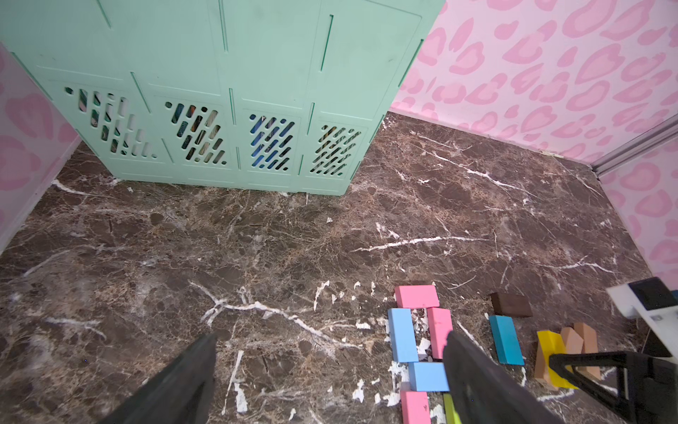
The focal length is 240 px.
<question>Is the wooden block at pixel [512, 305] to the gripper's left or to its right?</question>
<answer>Right.</answer>
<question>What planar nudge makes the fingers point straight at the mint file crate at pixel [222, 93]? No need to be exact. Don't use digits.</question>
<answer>Left eleven centimetres, up eight centimetres.</answer>
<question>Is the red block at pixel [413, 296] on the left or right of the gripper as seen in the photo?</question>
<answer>Right.</answer>
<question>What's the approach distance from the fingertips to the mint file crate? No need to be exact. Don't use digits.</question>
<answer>Nineteen centimetres.</answer>
